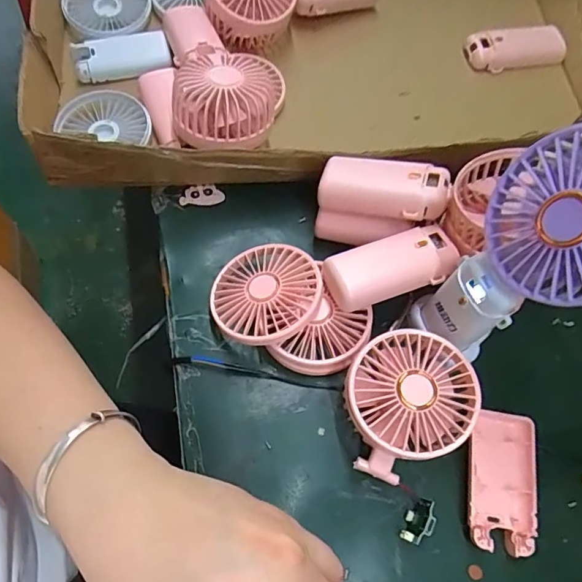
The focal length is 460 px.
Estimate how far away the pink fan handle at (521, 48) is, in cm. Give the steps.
Opposite edges: (464, 56), (565, 41)
Actual size ≈ 10.3 cm
Apparent size = √((565 - 464)² + (56 - 41)²) = 102 px
Depth = focal length · actual size / apparent size = 460 · 10.3 / 102 = 46.5 cm
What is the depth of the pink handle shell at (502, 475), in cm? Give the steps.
Opposite edges: (510, 414), (510, 556)
Actual size ≈ 10.1 cm
Apparent size = 556 - 414 = 142 px
Depth = focal length · actual size / apparent size = 460 · 10.1 / 142 = 32.7 cm
